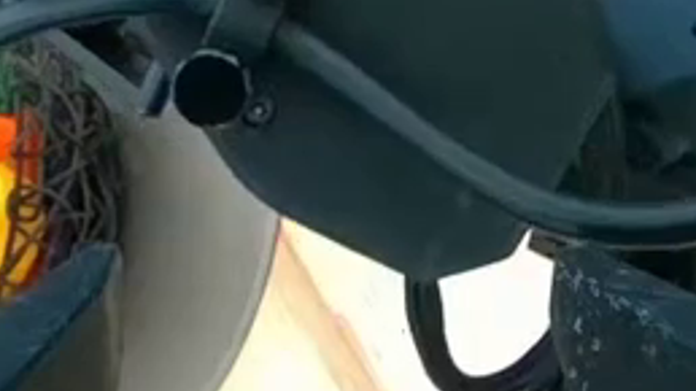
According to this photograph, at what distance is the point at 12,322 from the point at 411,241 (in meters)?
0.082

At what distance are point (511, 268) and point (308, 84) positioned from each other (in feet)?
0.879

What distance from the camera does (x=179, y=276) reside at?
520 mm

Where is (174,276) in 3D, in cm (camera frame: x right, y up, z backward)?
(-10.6, -4.8, -52.3)

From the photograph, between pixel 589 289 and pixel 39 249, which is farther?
pixel 39 249

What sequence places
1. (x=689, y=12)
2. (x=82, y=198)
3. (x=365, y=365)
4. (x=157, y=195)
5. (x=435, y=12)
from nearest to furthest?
(x=435, y=12) → (x=689, y=12) → (x=365, y=365) → (x=82, y=198) → (x=157, y=195)

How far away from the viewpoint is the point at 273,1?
13.7 centimetres

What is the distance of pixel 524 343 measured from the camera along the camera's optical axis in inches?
15.21

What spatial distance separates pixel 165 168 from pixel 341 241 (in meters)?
0.405

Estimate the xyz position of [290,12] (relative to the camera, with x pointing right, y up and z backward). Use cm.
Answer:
(-1.0, 3.0, -13.9)

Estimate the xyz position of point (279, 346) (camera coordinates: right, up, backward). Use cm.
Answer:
(-3.8, -7.9, -46.9)

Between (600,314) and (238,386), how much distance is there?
405 millimetres

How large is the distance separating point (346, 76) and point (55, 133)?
0.383 metres

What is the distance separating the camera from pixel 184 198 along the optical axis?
20.69 inches

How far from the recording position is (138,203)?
0.552 meters

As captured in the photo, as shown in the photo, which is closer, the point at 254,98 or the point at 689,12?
the point at 254,98

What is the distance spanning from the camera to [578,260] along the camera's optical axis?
106 millimetres

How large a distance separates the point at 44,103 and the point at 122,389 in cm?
18.3

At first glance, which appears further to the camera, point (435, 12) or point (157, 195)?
point (157, 195)

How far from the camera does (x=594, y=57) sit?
144 millimetres

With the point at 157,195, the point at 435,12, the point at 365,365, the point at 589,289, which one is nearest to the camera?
the point at 589,289

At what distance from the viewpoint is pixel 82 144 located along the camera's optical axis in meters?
0.501

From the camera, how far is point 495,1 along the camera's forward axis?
0.140 metres
